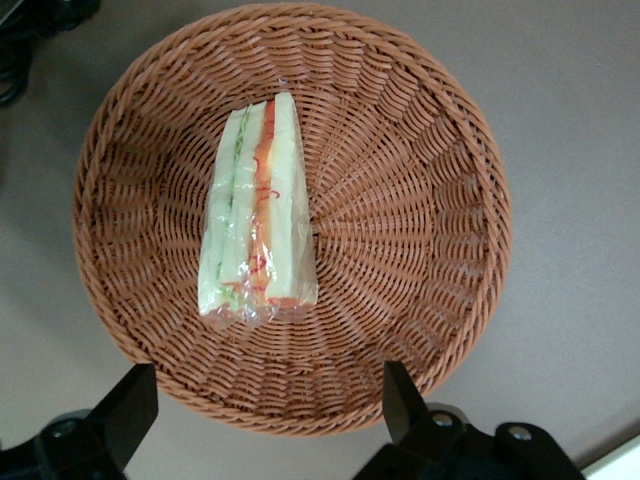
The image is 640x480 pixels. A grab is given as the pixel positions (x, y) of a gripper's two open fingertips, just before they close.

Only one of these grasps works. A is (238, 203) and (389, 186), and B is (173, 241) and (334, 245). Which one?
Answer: B

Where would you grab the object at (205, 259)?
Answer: [[178, 246], [326, 224]]

